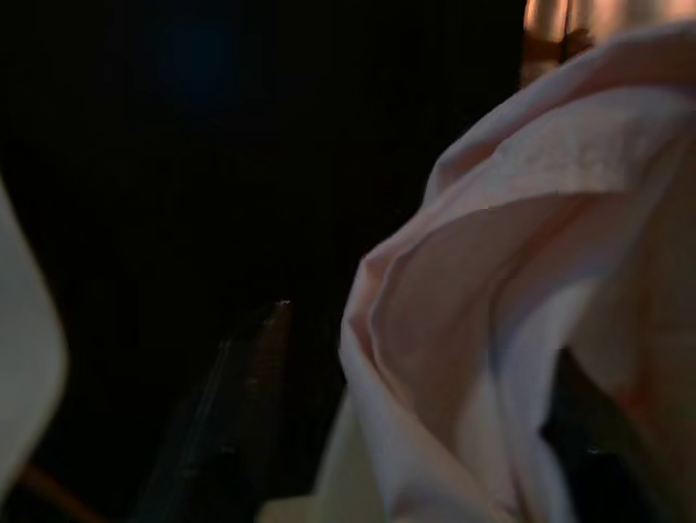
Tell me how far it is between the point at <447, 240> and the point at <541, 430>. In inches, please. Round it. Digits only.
2
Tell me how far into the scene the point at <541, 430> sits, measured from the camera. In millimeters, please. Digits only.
83
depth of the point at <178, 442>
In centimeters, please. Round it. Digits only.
7
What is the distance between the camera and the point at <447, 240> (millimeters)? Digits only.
114
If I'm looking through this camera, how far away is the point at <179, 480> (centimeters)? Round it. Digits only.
7
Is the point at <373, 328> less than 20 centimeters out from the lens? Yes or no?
yes
